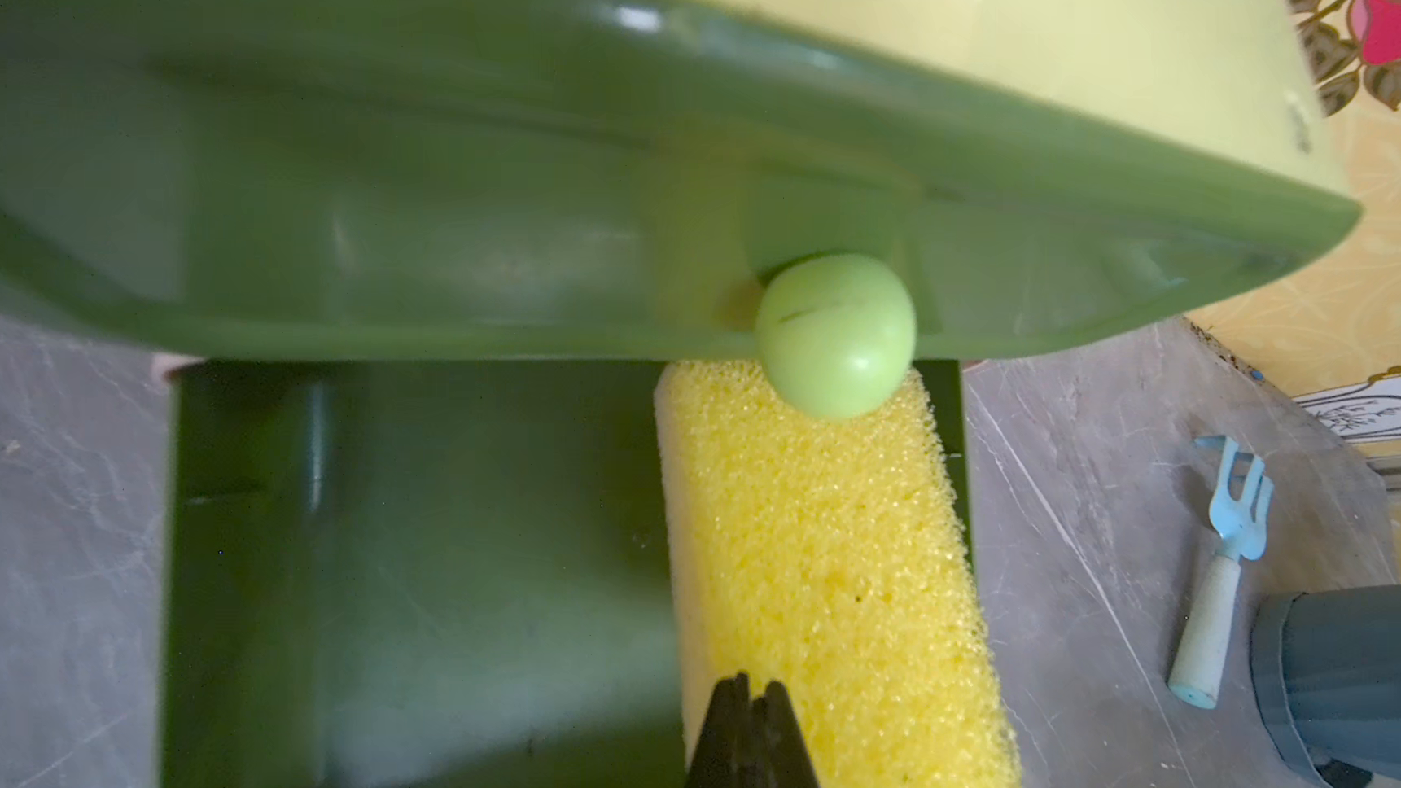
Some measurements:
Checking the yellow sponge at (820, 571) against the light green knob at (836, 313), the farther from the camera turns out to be the yellow sponge.
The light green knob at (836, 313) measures 0.02 m across.
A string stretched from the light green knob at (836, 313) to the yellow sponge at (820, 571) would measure 0.05 m.
